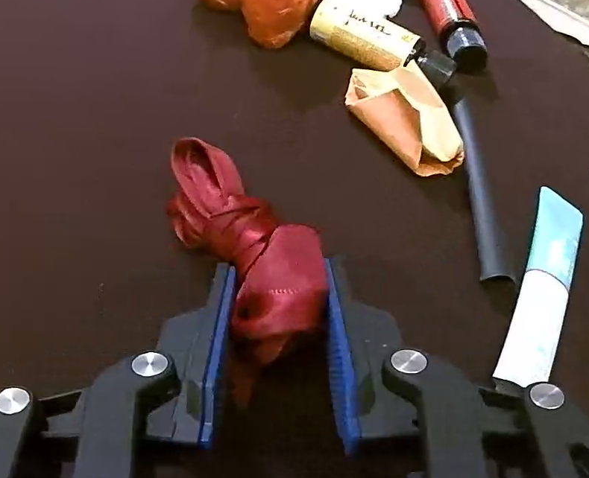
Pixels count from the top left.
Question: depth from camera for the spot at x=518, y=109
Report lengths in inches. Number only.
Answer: 8

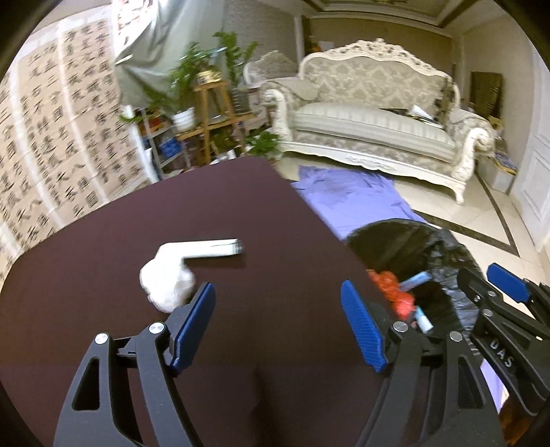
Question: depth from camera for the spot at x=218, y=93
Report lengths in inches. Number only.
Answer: 45

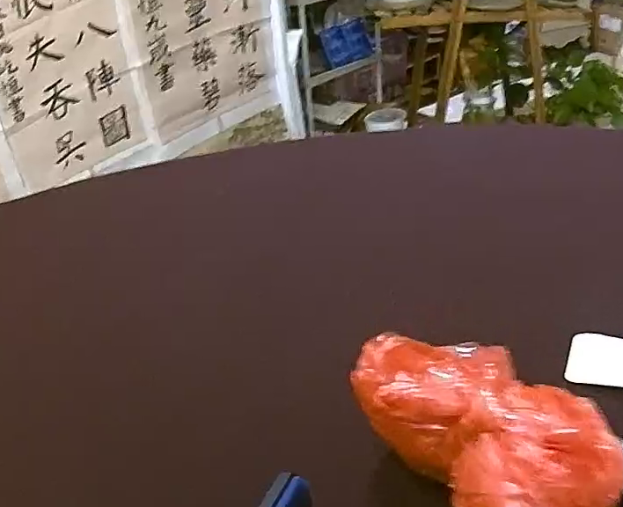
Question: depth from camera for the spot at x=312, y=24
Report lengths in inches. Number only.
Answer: 56

